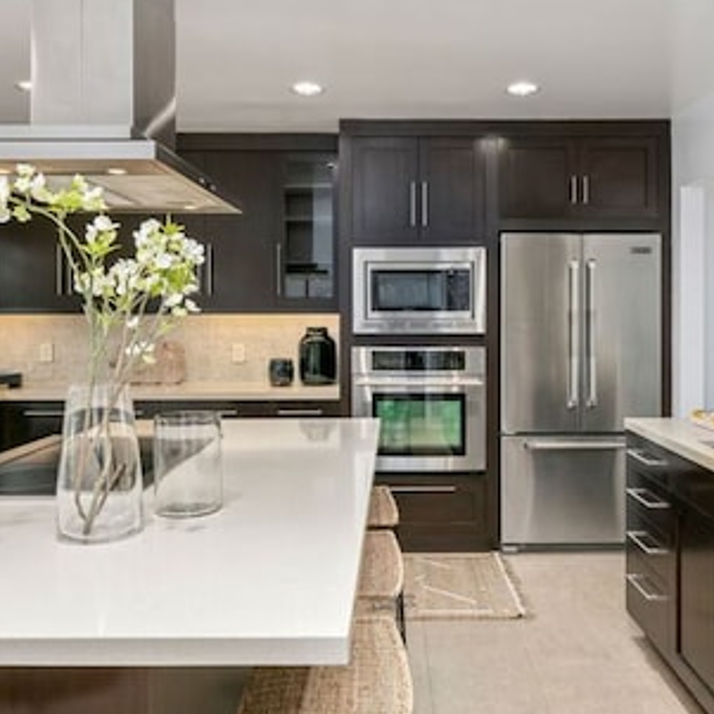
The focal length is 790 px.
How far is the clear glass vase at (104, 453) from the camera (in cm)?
150.7
